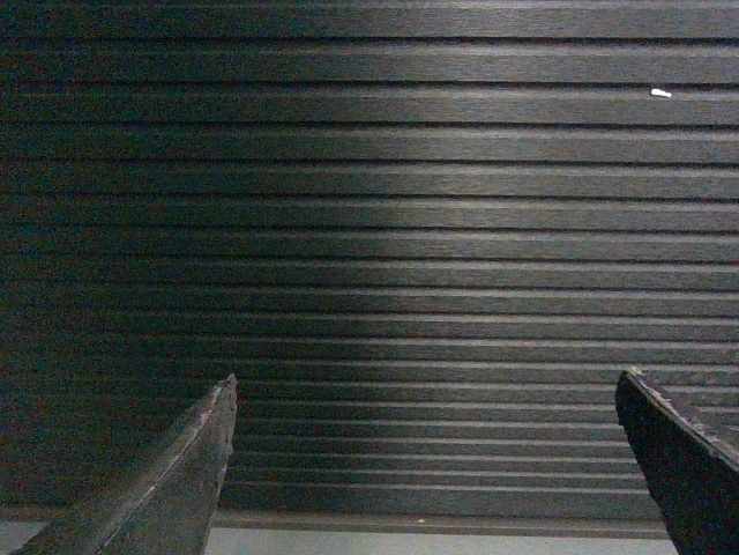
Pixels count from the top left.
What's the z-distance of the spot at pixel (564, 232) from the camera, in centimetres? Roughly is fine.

32

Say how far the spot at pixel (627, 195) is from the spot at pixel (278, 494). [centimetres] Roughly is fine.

41

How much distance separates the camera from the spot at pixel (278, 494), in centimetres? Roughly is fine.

46

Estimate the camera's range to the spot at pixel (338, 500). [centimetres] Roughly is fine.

46

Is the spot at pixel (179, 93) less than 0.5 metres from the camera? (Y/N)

Y

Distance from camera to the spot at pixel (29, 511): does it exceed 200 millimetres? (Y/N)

Y

